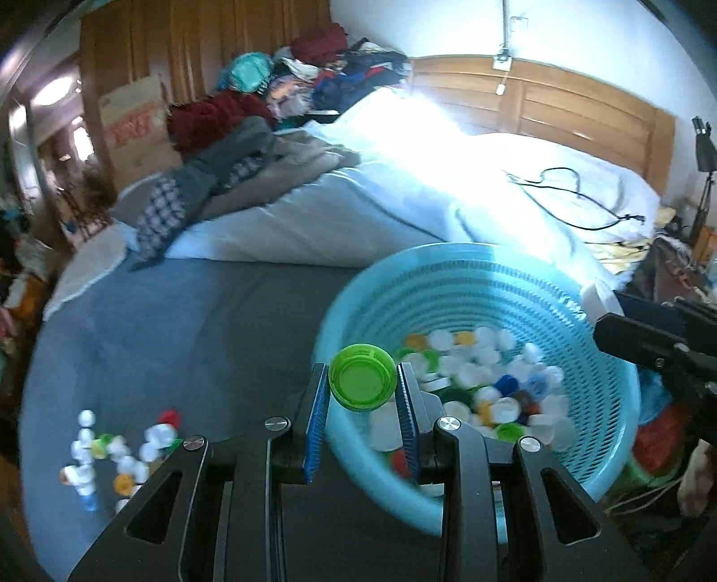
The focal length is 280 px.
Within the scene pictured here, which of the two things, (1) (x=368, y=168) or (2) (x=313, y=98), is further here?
(2) (x=313, y=98)

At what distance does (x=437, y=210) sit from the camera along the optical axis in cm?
46.8

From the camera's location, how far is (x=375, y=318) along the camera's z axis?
0.327 m

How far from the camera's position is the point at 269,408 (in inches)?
11.81

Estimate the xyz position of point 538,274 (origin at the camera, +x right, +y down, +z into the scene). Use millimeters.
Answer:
(249, -38, 321)

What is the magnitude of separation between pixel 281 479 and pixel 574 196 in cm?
80.7

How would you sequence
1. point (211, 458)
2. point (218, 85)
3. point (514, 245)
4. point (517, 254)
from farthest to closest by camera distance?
point (218, 85) > point (514, 245) > point (517, 254) > point (211, 458)

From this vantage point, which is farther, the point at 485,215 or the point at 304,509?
the point at 485,215

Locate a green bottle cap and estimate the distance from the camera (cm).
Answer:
(361, 377), 10.6 cm

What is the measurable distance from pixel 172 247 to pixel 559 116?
1.444m

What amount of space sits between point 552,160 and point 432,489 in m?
0.923

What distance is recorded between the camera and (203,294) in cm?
47.3

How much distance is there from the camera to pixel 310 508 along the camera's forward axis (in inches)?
8.31

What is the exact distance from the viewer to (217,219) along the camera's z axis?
0.613m

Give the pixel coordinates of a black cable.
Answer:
[578,197]

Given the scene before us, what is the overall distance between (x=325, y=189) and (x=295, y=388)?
0.476 metres

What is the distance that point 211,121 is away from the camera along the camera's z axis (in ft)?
3.558

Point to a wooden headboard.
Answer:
(560, 103)

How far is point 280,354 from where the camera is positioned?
0.366 metres

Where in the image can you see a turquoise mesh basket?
(493,287)

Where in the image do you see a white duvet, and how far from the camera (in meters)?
[403,197], 0.520 meters

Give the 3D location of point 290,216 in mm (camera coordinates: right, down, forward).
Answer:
(-150, -189, 571)
